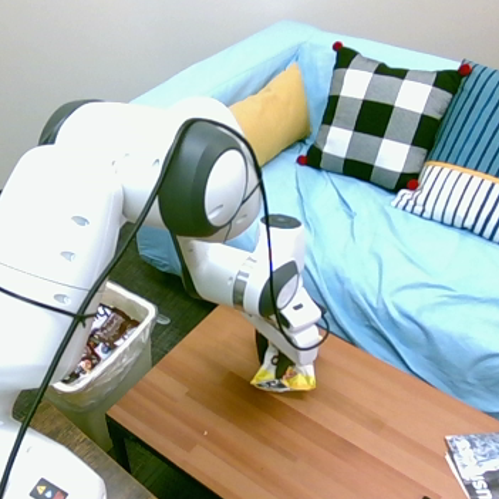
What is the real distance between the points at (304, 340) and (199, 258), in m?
0.251
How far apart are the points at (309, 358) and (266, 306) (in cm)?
18.1
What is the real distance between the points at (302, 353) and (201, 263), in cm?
25.1
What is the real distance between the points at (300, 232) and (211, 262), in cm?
15.6
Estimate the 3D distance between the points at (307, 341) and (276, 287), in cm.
16.2
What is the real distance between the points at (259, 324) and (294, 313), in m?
0.129
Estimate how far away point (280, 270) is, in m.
0.862
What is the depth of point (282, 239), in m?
0.889
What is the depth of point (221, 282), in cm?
88.6
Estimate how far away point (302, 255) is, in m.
0.936
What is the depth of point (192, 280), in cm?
90.6
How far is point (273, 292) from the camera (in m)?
0.857
